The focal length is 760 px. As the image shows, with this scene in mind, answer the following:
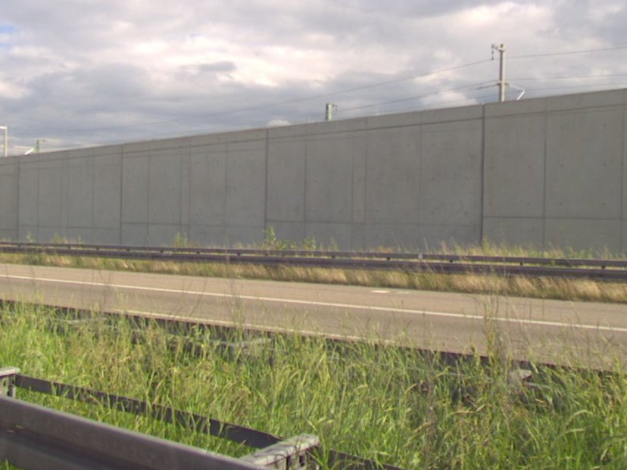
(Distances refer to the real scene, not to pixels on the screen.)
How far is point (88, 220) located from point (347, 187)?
56.2 ft

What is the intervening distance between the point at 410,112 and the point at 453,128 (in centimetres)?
183

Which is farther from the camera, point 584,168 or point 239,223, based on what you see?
point 239,223

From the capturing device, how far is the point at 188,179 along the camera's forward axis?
35.4 m

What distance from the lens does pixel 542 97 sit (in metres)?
25.1

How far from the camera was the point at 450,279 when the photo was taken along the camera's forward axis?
67.2ft

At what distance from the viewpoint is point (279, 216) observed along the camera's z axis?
1262 inches

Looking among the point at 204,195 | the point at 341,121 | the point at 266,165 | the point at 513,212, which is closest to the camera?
the point at 513,212

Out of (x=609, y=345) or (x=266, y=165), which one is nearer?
(x=609, y=345)

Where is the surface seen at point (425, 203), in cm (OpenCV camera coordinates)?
(407, -114, 2772)

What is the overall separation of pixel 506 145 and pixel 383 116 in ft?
16.7

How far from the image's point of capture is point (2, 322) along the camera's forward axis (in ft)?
21.1

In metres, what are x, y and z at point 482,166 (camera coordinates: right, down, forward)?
(5.80, -2.33, 26.34)

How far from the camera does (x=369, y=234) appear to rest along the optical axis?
29.2 metres

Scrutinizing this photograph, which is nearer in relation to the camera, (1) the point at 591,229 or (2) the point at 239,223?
(1) the point at 591,229

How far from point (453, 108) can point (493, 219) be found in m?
4.12

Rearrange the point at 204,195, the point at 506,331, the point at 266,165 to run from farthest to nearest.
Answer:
the point at 204,195
the point at 266,165
the point at 506,331

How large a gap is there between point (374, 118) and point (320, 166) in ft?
10.1

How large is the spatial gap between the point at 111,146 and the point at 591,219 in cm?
2465

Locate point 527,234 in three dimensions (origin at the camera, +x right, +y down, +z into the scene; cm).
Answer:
(705, -4, 2542)

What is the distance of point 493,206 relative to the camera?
2617 cm

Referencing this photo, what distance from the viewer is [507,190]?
2582 centimetres

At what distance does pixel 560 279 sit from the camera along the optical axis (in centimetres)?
1861
